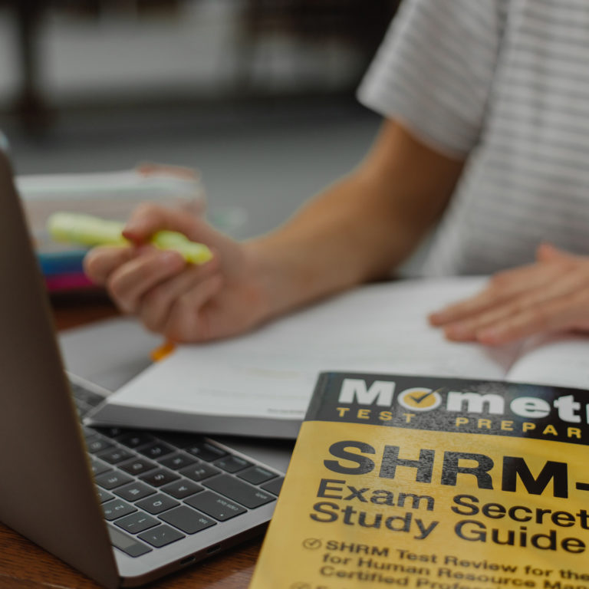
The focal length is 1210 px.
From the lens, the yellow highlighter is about 78.9 centimeters away.
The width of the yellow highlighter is 1.5 centimeters.
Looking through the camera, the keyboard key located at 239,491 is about 59.0 centimeters away.
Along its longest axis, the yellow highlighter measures 11.0 centimeters.
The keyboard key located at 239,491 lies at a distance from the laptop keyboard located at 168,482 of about 3.6 centimeters.
